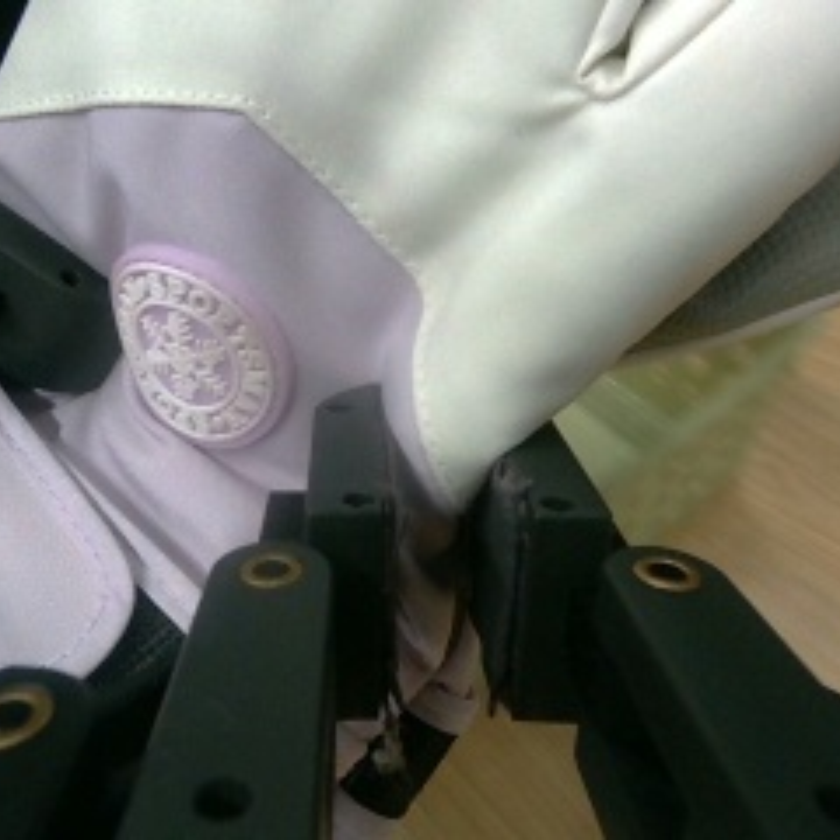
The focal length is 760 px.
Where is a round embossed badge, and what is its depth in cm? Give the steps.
Pixel: (204, 344)
Edges: (172, 254), (235, 444)
Size in pixels = sqrt((235 - 172)^2 + (444 - 254)^2) = 200 px
Physical size: about 2.5 cm
Distance from the camera = focal length * physical size / size in pixels = 760 * 2.5 / 200 = 9.5 cm
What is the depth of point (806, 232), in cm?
8.4
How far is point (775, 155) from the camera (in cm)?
6.9
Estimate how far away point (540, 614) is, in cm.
7.6
